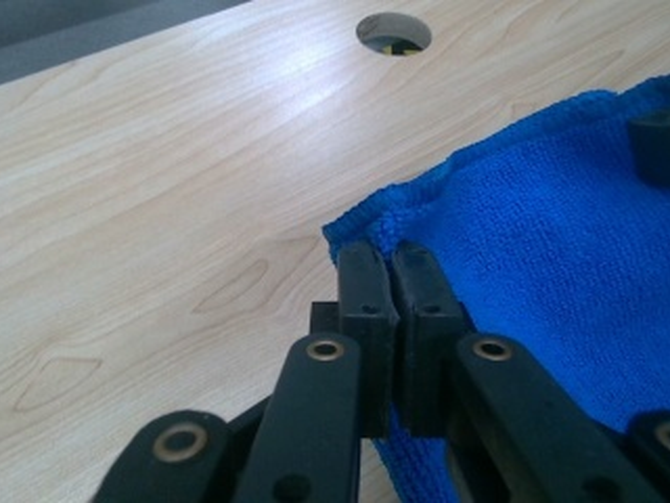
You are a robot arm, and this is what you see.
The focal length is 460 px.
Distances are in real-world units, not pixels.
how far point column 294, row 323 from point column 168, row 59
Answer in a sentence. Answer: The segment joining point column 294, row 323 and point column 168, row 59 has a length of 19.0 cm.
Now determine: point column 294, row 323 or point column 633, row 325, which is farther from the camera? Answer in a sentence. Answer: Checking point column 294, row 323 against point column 633, row 325, the farther from the camera turns out to be point column 294, row 323.
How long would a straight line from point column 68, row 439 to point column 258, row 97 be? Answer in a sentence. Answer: The straight-line distance between point column 68, row 439 and point column 258, row 97 is 18.7 cm.
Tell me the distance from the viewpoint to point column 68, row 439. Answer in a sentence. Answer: From the viewpoint of this photo, point column 68, row 439 is 15.5 cm away.
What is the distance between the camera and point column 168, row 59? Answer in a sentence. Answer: From where the picture was taken, point column 168, row 59 is about 27.2 cm away.
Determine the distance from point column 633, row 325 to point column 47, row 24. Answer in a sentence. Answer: The direct distance between point column 633, row 325 and point column 47, row 24 works out to 158.9 cm.
